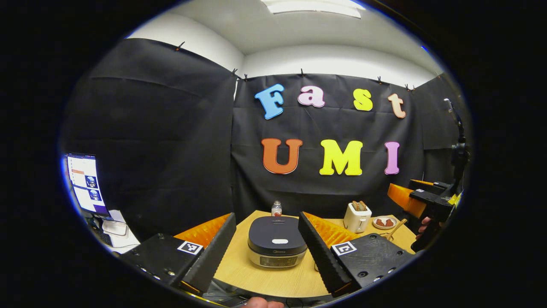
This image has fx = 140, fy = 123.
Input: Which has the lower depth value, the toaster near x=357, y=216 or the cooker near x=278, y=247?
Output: The cooker.
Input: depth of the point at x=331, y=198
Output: 86.7 centimetres.
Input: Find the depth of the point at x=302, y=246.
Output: 30.4 centimetres.
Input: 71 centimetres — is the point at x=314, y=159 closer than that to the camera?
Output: No.
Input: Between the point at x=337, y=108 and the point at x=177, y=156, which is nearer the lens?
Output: The point at x=177, y=156.
